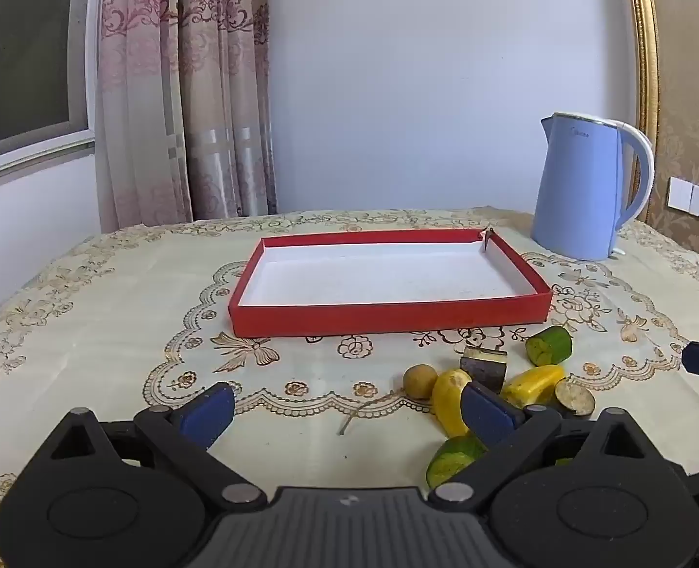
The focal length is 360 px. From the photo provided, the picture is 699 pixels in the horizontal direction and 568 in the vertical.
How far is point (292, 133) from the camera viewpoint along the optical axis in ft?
4.254

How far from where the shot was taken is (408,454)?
0.213 meters

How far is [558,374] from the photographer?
23.3 cm

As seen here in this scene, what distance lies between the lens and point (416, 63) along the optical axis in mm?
1055

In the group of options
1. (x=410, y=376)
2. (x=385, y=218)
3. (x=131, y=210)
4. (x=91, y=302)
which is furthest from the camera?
(x=131, y=210)

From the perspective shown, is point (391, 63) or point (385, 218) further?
point (391, 63)

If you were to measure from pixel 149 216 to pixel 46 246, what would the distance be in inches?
12.57

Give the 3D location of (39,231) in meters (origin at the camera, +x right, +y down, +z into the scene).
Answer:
(-0.816, -0.148, 0.691)

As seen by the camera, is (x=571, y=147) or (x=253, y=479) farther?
(x=571, y=147)

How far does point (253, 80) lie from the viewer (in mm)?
1068

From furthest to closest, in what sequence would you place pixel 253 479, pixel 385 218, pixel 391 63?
pixel 391 63 > pixel 385 218 > pixel 253 479

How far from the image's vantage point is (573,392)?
21.1 centimetres

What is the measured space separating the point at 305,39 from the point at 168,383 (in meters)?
1.306

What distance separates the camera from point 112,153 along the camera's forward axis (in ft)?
2.486

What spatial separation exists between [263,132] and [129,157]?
0.623 metres

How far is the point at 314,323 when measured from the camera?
12.68 inches

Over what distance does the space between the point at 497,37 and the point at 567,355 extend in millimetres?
1084

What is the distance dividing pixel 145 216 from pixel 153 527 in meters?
0.946

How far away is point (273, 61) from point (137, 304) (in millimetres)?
1184

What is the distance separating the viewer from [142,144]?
77.0 cm

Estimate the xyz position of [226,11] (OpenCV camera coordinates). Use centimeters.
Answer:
(-38.1, -85.9, 85.5)

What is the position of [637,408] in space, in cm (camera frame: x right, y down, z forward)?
(24.1, 10.1, 21.9)

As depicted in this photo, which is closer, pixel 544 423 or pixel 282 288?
pixel 544 423
